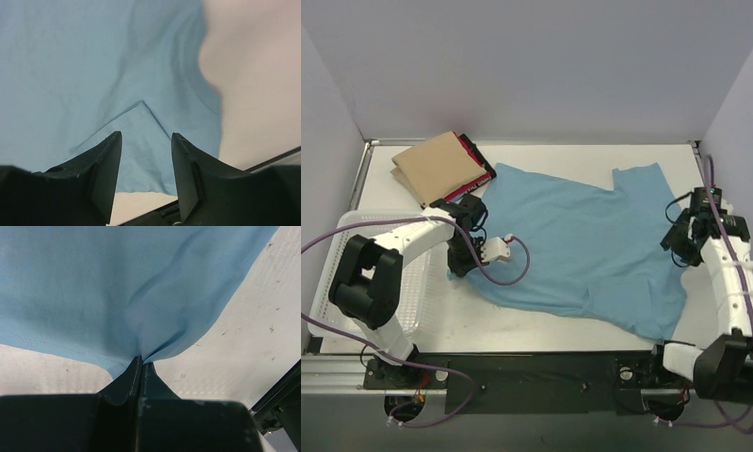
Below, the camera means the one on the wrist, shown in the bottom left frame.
The camera is separated from the cloth seen at (x=141, y=296) by 14.7cm.
The scene depth at the spot at pixel (x=122, y=300) is 14.8cm.
Relative to the camera, the spot at pixel (x=61, y=305) sits at a depth of 14.5cm.
The camera is separated from the spot at pixel (x=124, y=361) by 18.9cm.
Relative to the camera, the spot at pixel (x=181, y=277) sits at a depth of 13.8cm.
Between the spot at pixel (x=76, y=258) and the spot at pixel (x=89, y=305), the more distant from the lens is the spot at pixel (x=89, y=305).
